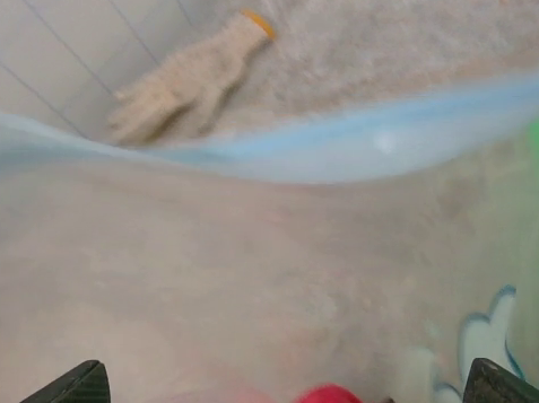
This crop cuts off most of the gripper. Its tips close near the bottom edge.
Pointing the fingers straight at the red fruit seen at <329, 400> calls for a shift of 3 centimetres right and 14 centimetres down.
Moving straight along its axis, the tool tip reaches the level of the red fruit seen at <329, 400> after 12 centimetres.
